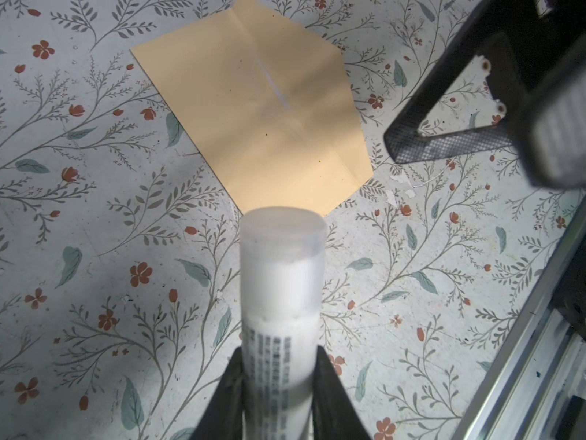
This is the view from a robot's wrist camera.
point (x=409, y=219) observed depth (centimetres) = 26
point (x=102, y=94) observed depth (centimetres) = 20
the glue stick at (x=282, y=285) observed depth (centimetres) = 6
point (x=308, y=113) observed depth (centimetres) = 25
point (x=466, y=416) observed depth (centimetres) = 23
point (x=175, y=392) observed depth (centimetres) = 17
